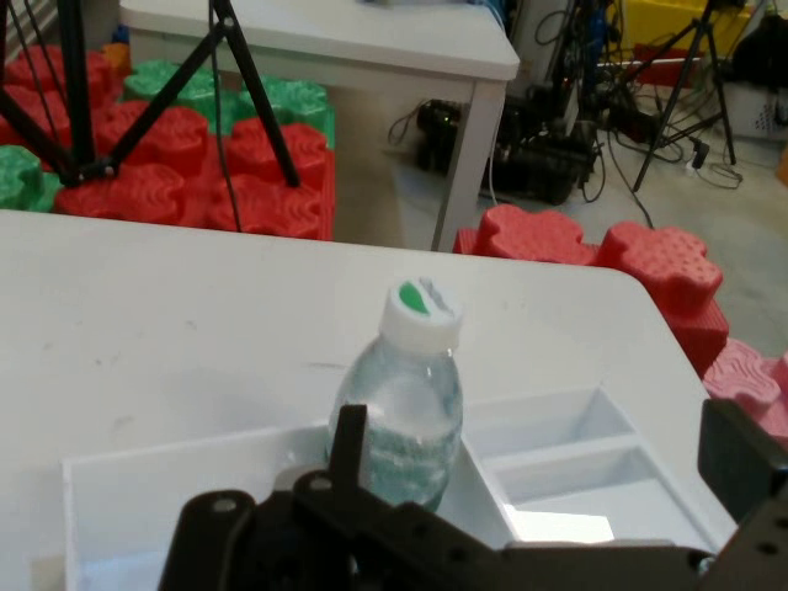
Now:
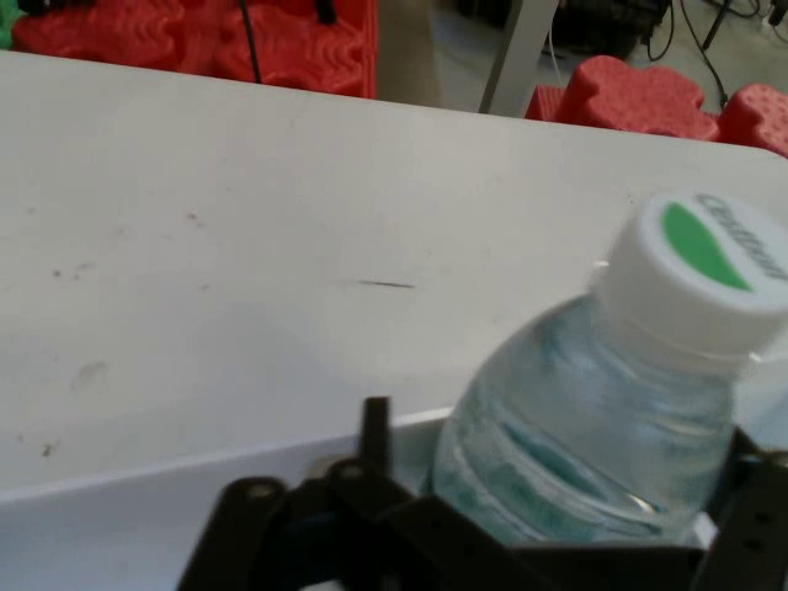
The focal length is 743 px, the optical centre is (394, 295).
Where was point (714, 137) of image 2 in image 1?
[590, 262]
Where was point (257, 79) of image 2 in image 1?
[238, 229]
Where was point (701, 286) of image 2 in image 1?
[409, 314]
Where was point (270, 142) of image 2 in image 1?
[245, 272]
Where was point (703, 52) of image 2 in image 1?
[634, 193]
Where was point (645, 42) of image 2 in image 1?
[581, 187]
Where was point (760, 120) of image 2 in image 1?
[627, 249]
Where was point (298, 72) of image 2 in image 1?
[269, 223]
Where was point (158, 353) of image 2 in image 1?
[165, 411]
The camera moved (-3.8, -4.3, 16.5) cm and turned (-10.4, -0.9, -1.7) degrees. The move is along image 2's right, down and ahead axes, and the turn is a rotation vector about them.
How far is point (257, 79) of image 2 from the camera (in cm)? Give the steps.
Match in image 1: (238, 229)
Lens distortion: small
Without the rotation = (238, 229) rotated by (10.4, 0.9, 1.7) degrees = (249, 85)
Shift in x = 249 − 257 = -8 px, too small to triangulate
Estimated depth ≈ 53.1 cm
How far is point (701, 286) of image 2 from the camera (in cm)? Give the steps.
Match in image 1: (409, 314)
Lens distortion: small
Without the rotation = (409, 314) rotated by (10.4, 0.9, 1.7) degrees = (422, 179)
Shift in x = 422 − 701 = -279 px
Pixels from centre = 422 − 394 = 28 px
Depth = (focal length × move right − pixels from centre × move ahead) ÷ shift = (743 × (-3.8) − 28 × 16.5) ÷ (-279) = (-2823.4 − 462) ÷ (-279) = -3285.4 ÷ (-279) = 11.8 cm
